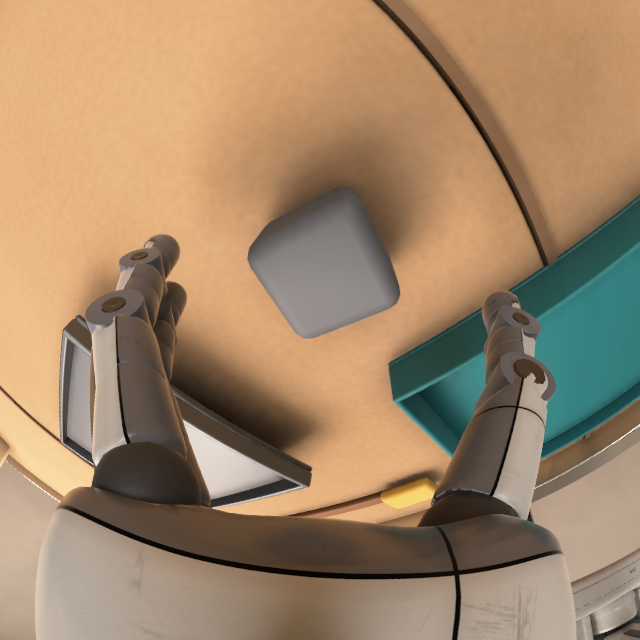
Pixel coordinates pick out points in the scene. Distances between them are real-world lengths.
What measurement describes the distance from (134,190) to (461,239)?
0.628 ft

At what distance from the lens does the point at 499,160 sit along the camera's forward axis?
137 millimetres

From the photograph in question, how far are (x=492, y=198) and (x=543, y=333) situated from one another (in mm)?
108

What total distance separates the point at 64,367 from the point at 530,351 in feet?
0.952

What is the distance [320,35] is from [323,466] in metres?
0.343

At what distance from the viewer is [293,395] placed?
0.237m

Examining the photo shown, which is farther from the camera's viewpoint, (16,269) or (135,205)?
(16,269)

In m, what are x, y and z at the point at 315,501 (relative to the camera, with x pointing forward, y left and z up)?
(0.353, 0.006, -0.230)

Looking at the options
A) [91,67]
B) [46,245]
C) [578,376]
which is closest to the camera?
[91,67]

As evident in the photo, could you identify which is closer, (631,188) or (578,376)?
(631,188)

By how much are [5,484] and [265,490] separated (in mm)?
2400

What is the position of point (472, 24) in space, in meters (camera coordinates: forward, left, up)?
(0.091, -0.075, 0.145)

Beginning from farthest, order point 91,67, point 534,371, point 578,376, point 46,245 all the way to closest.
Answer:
point 578,376 > point 46,245 > point 91,67 > point 534,371

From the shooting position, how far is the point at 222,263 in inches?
7.00

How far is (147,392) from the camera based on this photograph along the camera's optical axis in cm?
5.1

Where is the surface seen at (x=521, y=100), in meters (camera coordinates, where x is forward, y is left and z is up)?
(0.110, -0.104, 0.113)

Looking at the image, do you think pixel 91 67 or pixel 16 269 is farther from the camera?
pixel 16 269

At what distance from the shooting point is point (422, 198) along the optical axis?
149 millimetres

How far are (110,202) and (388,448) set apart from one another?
29.9 centimetres

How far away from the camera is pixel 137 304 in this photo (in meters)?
0.072

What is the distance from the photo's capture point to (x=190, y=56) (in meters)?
0.110

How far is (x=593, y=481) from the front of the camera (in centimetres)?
109.1

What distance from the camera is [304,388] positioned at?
0.232 metres
